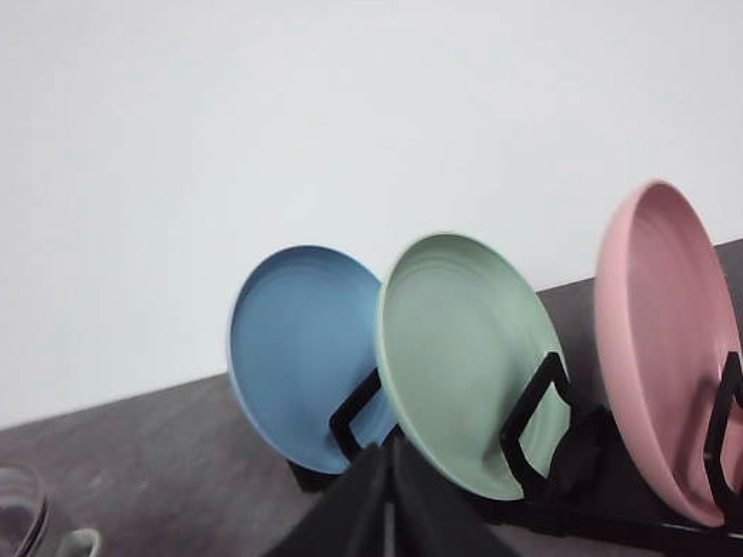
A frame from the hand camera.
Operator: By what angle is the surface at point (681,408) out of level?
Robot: About 72 degrees.
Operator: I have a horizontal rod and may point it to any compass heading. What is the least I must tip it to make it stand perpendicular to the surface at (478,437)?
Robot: About 26 degrees.
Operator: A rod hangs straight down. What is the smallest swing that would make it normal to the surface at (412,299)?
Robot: About 86 degrees.
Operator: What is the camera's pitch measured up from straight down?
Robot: About 71 degrees.
